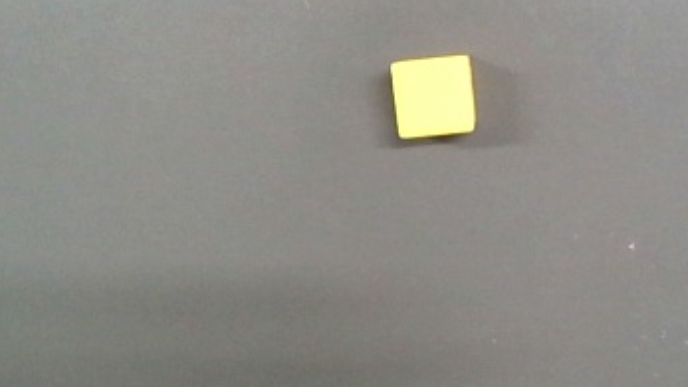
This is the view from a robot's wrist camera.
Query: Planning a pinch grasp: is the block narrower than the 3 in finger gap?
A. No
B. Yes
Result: B
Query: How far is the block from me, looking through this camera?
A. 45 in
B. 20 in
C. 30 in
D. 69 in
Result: B
